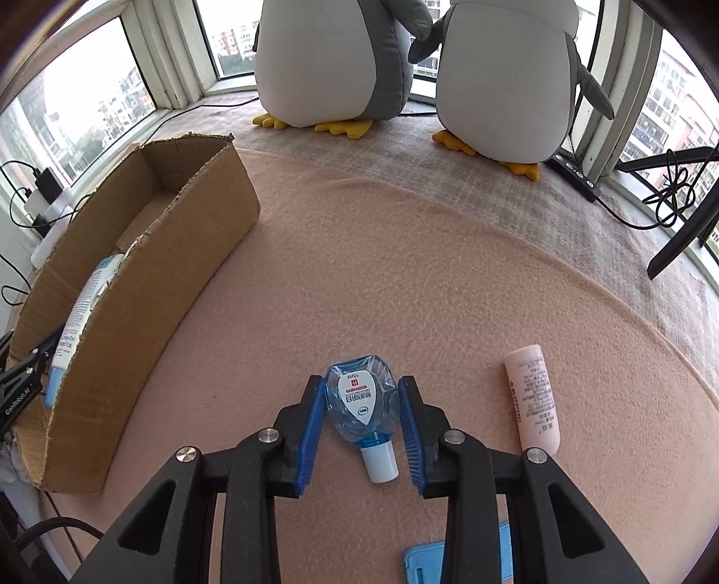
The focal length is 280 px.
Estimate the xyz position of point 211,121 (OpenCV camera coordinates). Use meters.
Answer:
(-0.227, -0.289, 0.301)

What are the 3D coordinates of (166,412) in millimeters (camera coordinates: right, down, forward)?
(-114, 59, 126)

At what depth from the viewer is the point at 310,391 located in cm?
10.4

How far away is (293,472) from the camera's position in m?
0.066

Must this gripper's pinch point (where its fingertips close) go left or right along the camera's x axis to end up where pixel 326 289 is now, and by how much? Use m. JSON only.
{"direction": "left", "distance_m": 0.021}

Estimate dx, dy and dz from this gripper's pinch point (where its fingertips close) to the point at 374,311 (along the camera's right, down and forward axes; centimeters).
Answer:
(0.6, -3.7, 1.7)

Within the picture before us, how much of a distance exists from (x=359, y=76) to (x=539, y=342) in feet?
0.822

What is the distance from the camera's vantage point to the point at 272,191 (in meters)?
0.196

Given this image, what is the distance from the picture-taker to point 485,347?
0.133m

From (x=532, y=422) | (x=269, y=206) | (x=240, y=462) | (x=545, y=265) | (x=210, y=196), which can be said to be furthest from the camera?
(x=269, y=206)

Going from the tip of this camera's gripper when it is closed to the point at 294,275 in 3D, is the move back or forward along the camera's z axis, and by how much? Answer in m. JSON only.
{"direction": "forward", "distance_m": 0.030}

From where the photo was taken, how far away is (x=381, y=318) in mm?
144

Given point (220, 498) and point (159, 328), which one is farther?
point (159, 328)

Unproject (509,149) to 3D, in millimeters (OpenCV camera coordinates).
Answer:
(123, -136, 177)

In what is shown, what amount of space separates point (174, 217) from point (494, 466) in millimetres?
168

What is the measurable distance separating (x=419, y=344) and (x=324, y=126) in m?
0.234

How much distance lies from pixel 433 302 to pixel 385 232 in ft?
0.181

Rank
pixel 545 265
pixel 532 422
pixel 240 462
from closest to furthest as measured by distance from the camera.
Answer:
pixel 240 462
pixel 532 422
pixel 545 265

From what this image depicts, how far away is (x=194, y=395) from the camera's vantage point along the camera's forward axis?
131mm

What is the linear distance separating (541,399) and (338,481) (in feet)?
0.326

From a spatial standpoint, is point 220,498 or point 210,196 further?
point 210,196

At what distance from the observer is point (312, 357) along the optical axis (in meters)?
0.137

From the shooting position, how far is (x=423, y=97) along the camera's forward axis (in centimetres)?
25.0

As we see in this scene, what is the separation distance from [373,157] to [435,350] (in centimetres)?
17.1

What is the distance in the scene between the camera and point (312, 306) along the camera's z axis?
0.491 ft

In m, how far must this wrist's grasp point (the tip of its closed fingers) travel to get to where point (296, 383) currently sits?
0.033
